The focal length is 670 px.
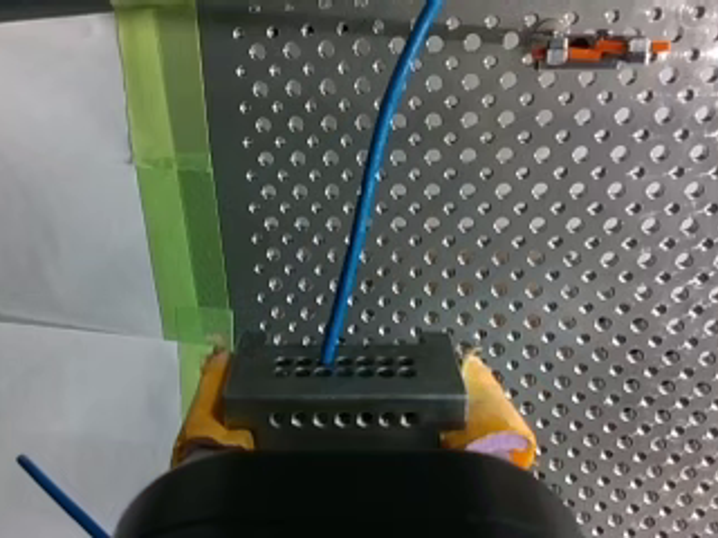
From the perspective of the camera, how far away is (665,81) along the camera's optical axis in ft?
1.19

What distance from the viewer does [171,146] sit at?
41.2 centimetres

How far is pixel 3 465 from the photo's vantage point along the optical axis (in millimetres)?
536

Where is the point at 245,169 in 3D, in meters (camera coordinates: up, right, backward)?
(0.061, -0.069, -0.410)

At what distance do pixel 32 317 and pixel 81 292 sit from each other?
0.05 metres

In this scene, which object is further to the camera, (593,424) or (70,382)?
(70,382)

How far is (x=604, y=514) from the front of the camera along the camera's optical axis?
0.45 meters

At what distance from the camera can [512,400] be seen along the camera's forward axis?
0.44 metres

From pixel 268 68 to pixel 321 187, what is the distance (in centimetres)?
7.4

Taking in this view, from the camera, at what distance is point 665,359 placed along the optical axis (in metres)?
0.41

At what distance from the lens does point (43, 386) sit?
494 mm

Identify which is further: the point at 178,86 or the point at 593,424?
the point at 593,424

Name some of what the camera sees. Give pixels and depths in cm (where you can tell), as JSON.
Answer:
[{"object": "orange clip", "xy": [595, 48], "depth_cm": 21.7}, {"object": "grey perforated connector", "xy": [344, 406]}, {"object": "blue cable", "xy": [369, 202]}]

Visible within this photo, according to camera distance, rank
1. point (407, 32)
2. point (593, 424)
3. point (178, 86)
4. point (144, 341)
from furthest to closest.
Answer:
point (144, 341), point (593, 424), point (178, 86), point (407, 32)

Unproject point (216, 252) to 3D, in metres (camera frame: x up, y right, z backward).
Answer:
(0.011, -0.092, -0.431)

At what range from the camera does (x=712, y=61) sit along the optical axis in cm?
35.5

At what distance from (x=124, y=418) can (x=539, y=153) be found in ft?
1.12

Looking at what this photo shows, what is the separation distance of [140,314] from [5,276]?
0.10 meters
